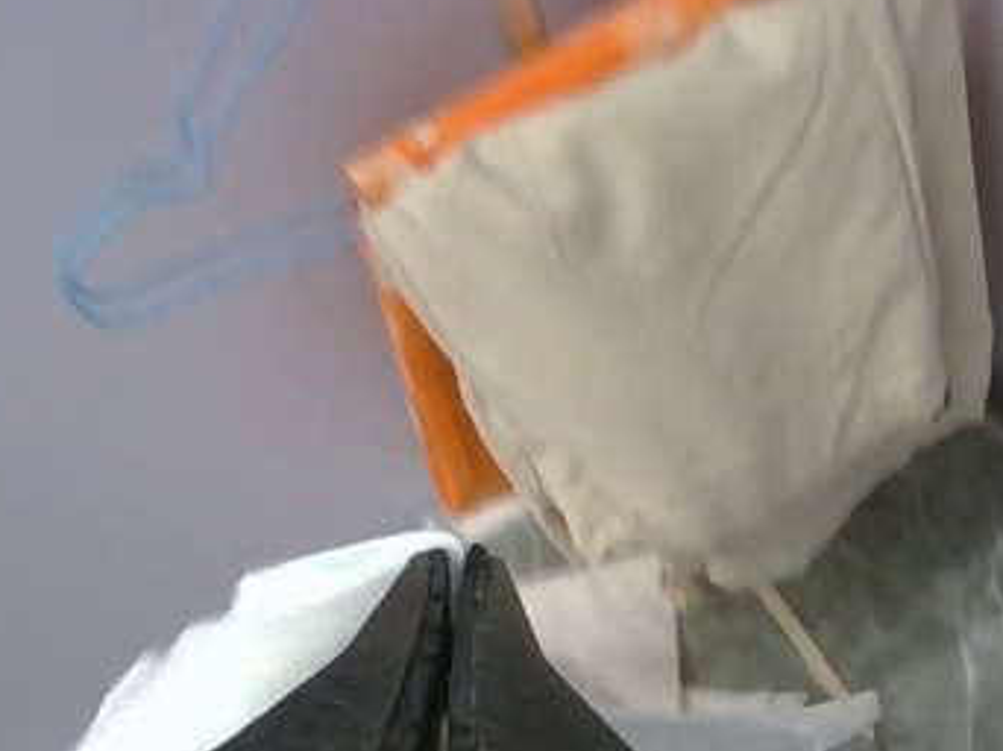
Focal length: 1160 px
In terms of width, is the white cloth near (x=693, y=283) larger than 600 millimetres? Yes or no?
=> no
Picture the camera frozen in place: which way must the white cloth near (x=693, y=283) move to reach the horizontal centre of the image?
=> left
